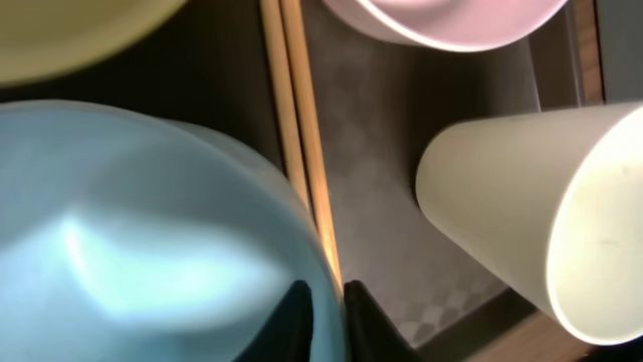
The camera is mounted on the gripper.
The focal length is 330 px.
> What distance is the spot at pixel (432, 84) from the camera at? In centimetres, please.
15.8 centimetres or so.
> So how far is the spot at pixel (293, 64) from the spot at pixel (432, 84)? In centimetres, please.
7.0 centimetres
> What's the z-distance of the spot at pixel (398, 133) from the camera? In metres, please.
Its depth is about 0.158 metres.
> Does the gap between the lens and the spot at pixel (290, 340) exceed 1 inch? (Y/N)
Y.
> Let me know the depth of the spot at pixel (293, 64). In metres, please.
It's 0.134 metres away.
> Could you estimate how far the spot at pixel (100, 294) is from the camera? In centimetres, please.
Roughly 13.3 centimetres.
